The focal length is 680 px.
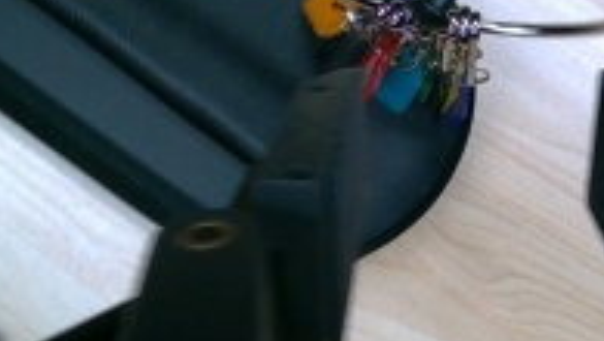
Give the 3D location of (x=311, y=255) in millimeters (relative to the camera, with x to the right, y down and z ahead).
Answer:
(1, 10, 79)

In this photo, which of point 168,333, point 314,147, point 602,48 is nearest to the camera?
point 168,333

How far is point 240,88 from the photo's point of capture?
308 millimetres

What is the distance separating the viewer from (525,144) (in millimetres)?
301

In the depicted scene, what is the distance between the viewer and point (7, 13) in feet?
1.02

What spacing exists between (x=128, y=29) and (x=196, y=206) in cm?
8.3

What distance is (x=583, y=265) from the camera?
302mm

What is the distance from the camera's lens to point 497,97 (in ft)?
0.99

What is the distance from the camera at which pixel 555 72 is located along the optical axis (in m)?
0.30

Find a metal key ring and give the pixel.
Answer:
(487, 26)

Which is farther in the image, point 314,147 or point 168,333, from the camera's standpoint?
point 314,147

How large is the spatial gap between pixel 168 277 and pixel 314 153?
2.3cm

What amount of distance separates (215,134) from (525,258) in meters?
0.15

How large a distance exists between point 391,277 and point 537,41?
0.420 ft

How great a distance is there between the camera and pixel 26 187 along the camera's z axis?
0.32m

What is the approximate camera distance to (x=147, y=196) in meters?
0.31

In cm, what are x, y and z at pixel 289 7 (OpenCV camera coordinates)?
(-0.5, -7.4, 30.5)

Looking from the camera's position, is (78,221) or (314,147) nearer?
(314,147)
